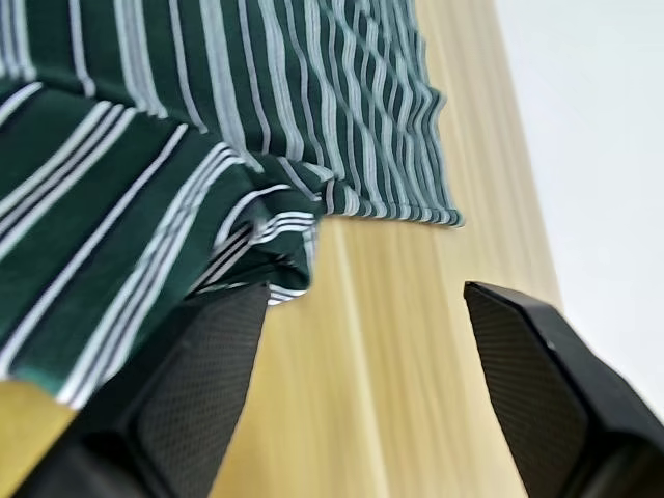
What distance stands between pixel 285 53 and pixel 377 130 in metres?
0.099

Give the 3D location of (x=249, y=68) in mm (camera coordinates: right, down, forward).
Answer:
(-48, -105, 167)

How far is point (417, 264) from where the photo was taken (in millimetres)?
278

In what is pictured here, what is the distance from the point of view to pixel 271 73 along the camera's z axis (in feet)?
0.586

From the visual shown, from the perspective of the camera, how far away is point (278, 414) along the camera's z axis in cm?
14.5

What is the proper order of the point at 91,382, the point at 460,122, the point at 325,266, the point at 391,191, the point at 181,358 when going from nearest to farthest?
the point at 181,358
the point at 91,382
the point at 325,266
the point at 391,191
the point at 460,122

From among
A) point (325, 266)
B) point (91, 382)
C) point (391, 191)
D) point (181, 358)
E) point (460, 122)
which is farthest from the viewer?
point (460, 122)

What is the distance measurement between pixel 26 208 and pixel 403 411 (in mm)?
220

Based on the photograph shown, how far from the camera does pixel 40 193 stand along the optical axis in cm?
9.2

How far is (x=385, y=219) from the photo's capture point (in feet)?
0.824

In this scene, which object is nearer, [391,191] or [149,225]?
[149,225]

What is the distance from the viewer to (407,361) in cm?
23.5

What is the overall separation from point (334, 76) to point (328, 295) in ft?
0.527

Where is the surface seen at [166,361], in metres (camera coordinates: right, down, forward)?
(-0.033, 0.018, 0.060)

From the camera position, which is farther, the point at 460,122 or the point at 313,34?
the point at 460,122

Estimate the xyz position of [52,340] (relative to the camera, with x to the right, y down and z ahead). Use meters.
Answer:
(-0.080, 0.021, 0.087)

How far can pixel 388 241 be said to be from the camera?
0.824 ft

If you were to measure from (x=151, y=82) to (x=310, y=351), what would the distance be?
0.139m

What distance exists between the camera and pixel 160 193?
0.374 ft

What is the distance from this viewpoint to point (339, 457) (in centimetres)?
16.9

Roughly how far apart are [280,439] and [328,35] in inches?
10.27

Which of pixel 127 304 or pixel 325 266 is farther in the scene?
pixel 325 266

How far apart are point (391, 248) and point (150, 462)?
0.702 feet
